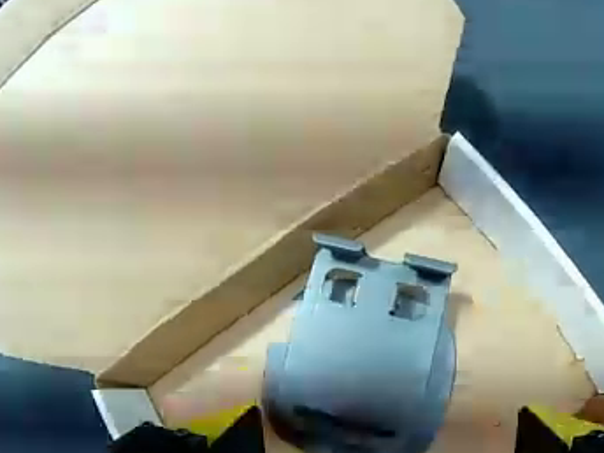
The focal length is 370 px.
Roughly how far is the point at (213, 355) from the point at (129, 102) in the actual scene? Round it.

Taking depth into account, the point at (213, 355) and the point at (129, 102) are 11 centimetres apart.

How far from the camera would you say the point at (520, 383) is? Round it.

The camera sees the point at (520, 383) at a depth of 13 centimetres.

What's the 3D distance the point at (520, 383) to the point at (436, 115)? Round it.

From the point at (520, 383) to the point at (436, 115) it is 12 centimetres.

what depth is the point at (181, 115) at
Round it.

From where the picture was taken, the point at (181, 115) is about 13 centimetres away.

depth check: the point at (213, 355) beyond the point at (100, 171)? Reply YES or NO.

YES

